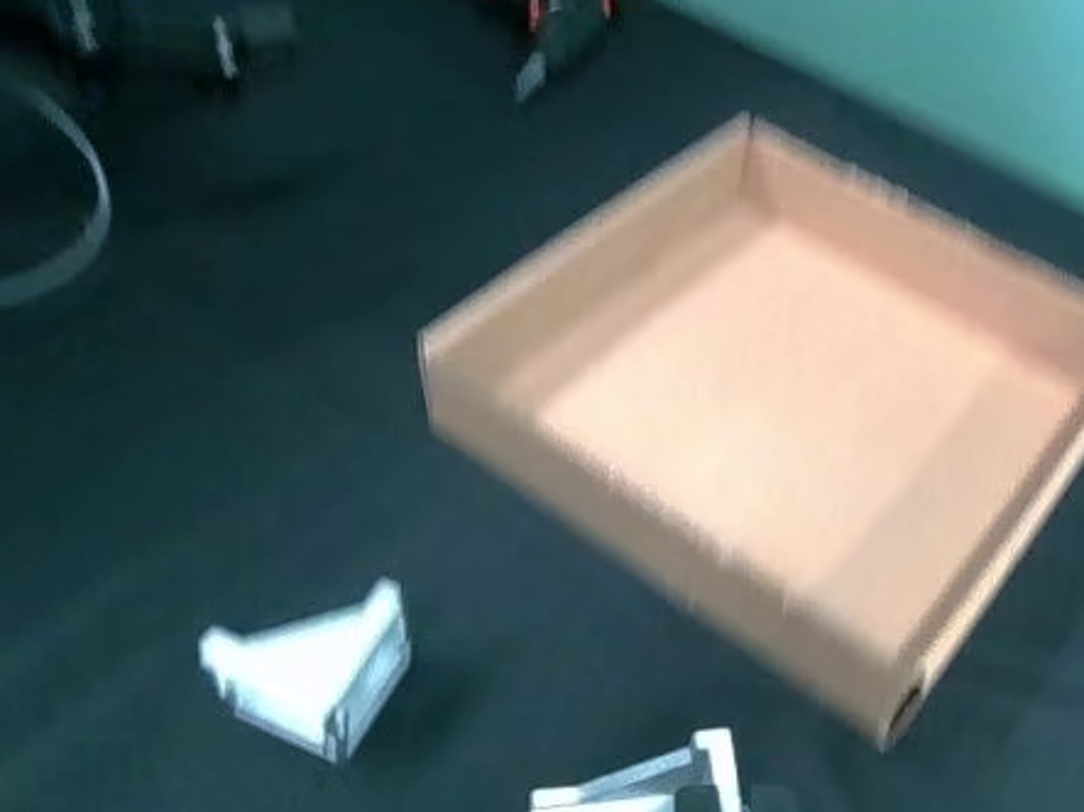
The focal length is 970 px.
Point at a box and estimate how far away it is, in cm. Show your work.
Pixel: (786, 385)
Opposite edges: (565, 233), (1027, 541)
Size in the image = sqrt((1027 - 565)^2 + (541 - 233)^2) = 555 px
True size ≈ 20.4 cm
Distance from the camera = focal length * true size / size in the image = 970 * 20.4 / 555 = 35.7 cm
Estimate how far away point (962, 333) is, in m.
0.424
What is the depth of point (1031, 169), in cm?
78.8
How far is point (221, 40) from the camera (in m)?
0.331
